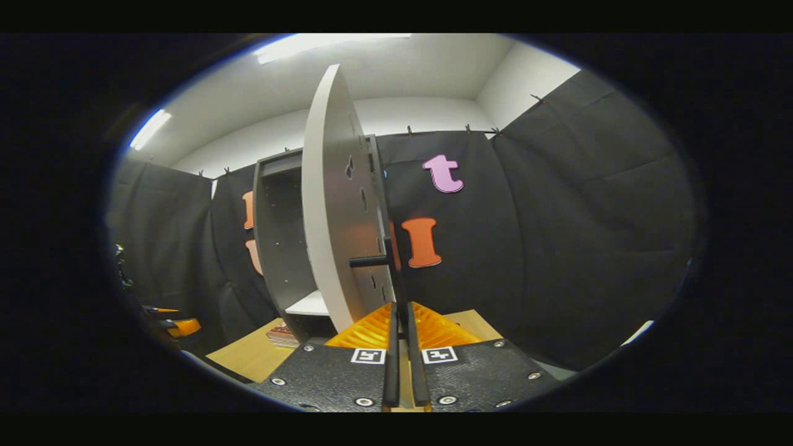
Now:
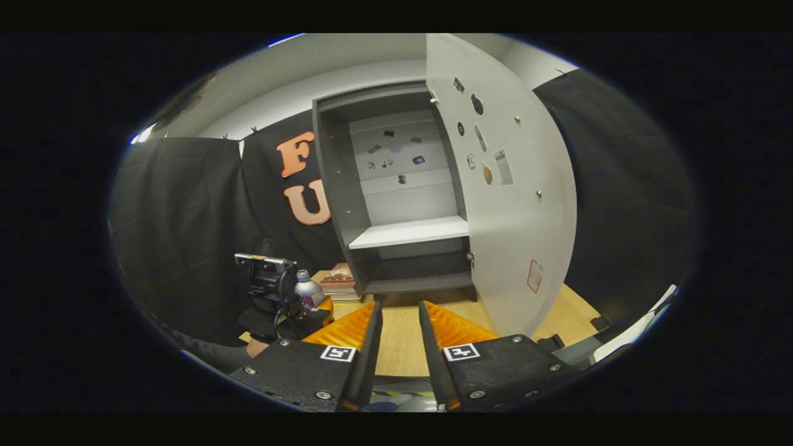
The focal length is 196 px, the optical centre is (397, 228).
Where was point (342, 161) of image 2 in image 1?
[282, 229]
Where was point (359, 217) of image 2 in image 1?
[301, 283]
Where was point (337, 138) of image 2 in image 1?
[279, 205]
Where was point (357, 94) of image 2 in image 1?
[299, 161]
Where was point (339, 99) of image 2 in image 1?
[282, 165]
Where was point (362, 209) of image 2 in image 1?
[306, 275]
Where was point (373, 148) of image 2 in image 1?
hidden
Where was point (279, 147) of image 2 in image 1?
[244, 196]
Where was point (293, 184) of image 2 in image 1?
[253, 236]
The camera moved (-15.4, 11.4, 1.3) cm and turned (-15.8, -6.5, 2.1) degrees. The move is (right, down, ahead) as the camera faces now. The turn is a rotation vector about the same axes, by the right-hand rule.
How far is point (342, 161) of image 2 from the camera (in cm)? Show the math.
Match in image 1: (282, 229)
Lens distortion: too large to triangulate
Depth ≈ 71.4 cm
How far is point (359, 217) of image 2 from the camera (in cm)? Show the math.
Match in image 1: (301, 283)
Lens distortion: too large to triangulate
Depth ≈ 84.3 cm
